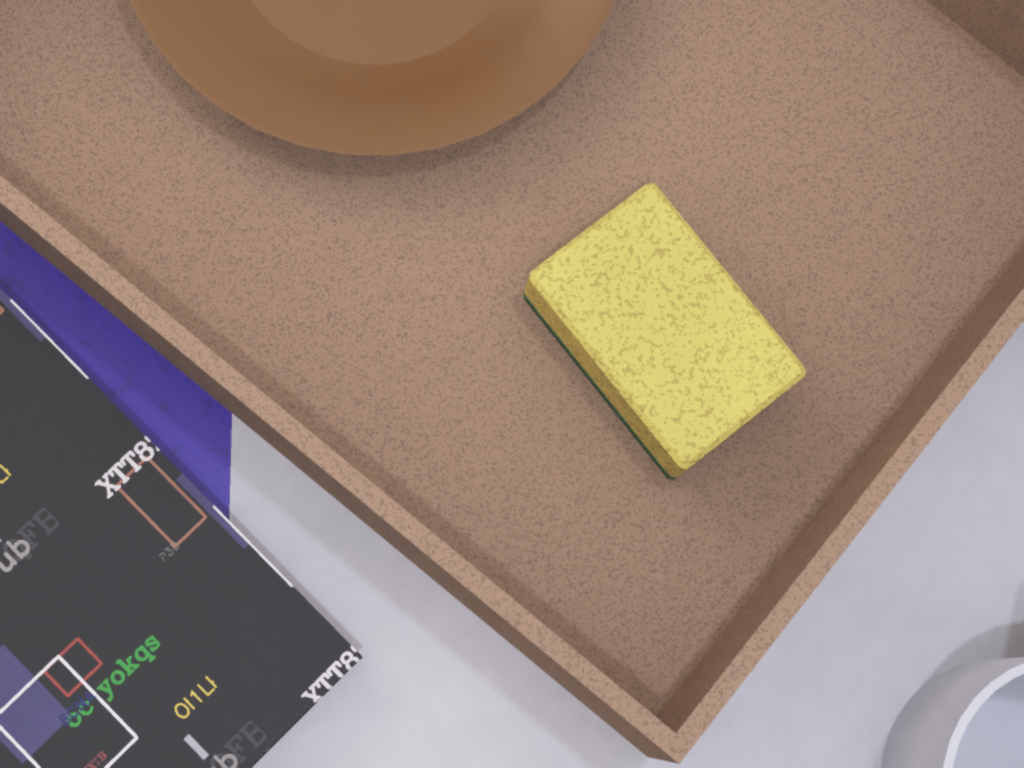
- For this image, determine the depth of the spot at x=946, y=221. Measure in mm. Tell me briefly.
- Its depth is about 693 mm.
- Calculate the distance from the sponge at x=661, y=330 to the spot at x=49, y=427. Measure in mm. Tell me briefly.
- ~217 mm
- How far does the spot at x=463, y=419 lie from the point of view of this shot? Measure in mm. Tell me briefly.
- Around 668 mm.
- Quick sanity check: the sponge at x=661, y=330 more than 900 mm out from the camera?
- No.
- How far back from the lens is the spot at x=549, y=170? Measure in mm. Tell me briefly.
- The camera is 686 mm from the spot at x=549, y=170.
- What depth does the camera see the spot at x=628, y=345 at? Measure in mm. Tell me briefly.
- Around 642 mm.
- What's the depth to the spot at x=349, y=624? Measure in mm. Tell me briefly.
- I'd estimate 656 mm.
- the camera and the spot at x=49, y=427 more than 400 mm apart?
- Yes.
